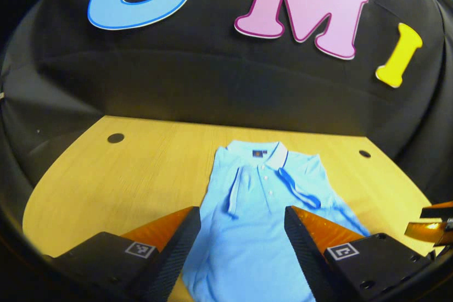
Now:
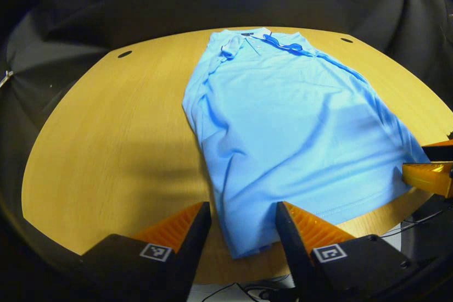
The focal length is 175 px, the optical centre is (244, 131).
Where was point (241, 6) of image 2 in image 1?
[261, 106]
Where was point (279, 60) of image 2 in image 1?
hidden
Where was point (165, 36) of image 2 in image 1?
[166, 121]
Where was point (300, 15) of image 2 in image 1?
[324, 120]
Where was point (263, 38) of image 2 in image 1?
[277, 168]
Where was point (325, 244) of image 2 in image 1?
on the gripper
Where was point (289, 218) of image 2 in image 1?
on the gripper
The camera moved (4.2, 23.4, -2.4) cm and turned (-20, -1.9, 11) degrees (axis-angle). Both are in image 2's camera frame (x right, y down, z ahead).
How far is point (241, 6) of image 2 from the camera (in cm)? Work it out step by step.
Same point in image 1: (261, 106)
Lens distortion: too large to triangulate
Estimated depth ≈ 46.8 cm
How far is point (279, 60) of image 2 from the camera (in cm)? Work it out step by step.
Same point in image 1: hidden, so can't triangulate
Estimated depth ≈ 33.3 cm
